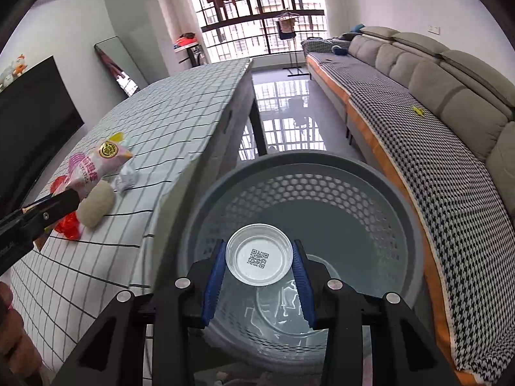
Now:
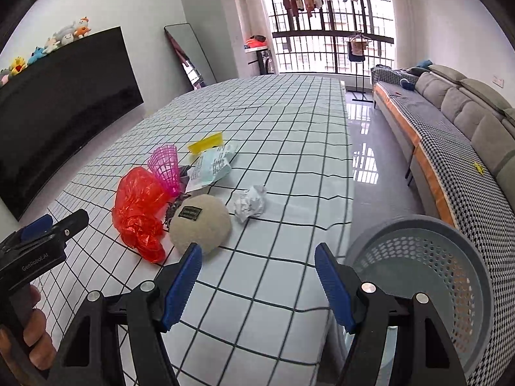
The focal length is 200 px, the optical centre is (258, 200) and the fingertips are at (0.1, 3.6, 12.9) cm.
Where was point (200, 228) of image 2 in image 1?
[88, 204]
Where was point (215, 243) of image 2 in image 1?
[101, 213]
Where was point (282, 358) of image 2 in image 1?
[132, 284]
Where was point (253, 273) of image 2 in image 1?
[122, 227]
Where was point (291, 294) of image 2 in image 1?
[140, 235]
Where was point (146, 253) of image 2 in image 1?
[66, 234]
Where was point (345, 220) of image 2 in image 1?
[184, 168]
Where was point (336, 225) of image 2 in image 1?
[176, 175]
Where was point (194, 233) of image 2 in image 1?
[83, 210]
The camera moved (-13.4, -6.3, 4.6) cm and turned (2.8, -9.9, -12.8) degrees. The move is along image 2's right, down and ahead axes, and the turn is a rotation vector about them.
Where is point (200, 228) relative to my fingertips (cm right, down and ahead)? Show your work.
Same point in image 1: (88, 204)
Lens distortion: too large to triangulate
Estimated depth ~ 19.4 cm
Right of the camera ~ -5.9 cm
Down from the camera ~ 2.8 cm
From the fingertips = (right, down, depth) - fingertips = (-5.9, 2.8, 19.4) - (0.1, 3.6, 12.9) = (-6.0, -0.8, 6.5) cm
Would the fingertips close on that exact spot? no
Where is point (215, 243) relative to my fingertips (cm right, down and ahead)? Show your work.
Same point in image 1: (101, 213)
Lens distortion: too large to triangulate
Estimated depth ~ 20.1 cm
Right of the camera ~ -4.5 cm
Down from the camera ~ 4.5 cm
From the fingertips = (right, down, depth) - fingertips = (-4.5, 4.5, 20.1) - (0.1, 3.6, 12.9) = (-4.6, 0.9, 7.2) cm
Would the fingertips close on that exact spot? no
